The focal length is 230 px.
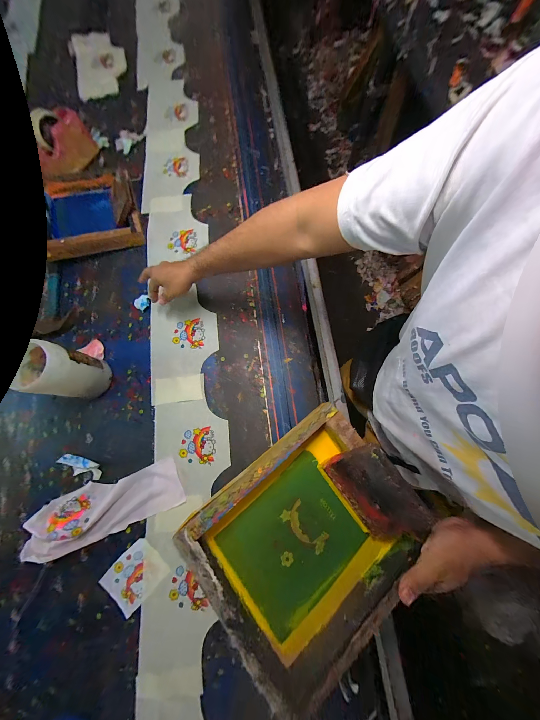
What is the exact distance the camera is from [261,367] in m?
0.566

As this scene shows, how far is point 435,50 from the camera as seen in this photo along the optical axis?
3.017 feet

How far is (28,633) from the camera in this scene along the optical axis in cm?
44.4

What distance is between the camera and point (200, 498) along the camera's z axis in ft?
1.630

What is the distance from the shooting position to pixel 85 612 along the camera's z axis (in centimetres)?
45.1

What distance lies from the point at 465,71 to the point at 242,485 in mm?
1475

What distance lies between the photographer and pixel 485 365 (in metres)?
0.194

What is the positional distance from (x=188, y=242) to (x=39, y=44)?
1065 mm

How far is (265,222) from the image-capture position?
337 mm

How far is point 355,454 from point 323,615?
22.6 cm

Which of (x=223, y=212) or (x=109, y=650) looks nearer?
(x=109, y=650)

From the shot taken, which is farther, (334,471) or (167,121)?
(167,121)

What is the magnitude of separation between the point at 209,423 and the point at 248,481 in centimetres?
24.6

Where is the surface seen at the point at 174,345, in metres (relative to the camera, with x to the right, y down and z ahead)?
(-0.236, -0.036, 0.580)

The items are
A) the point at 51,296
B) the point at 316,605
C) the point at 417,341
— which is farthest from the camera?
the point at 51,296

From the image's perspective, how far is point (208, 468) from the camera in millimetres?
512

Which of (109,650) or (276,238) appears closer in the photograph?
(276,238)

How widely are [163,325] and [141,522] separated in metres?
0.440

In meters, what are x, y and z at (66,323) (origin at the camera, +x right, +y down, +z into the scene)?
(-0.513, -0.092, 0.590)

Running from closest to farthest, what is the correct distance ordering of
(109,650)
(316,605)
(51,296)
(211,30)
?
(316,605) < (109,650) < (51,296) < (211,30)

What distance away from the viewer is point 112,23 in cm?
80.7

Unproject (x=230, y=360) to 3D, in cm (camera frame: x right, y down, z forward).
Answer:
(-9.7, 0.2, 57.0)

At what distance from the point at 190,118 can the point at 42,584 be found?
1251 millimetres
